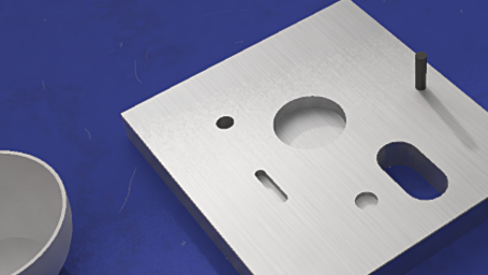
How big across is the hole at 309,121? about 0.041 meters
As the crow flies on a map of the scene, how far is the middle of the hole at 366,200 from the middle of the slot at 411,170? about 0.031 meters
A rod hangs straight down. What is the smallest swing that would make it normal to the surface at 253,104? about 0 degrees
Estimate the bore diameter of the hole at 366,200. about 0.012 meters
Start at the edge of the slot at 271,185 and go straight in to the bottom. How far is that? about 0.005 meters
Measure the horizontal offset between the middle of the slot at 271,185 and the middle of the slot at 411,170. about 0.075 meters
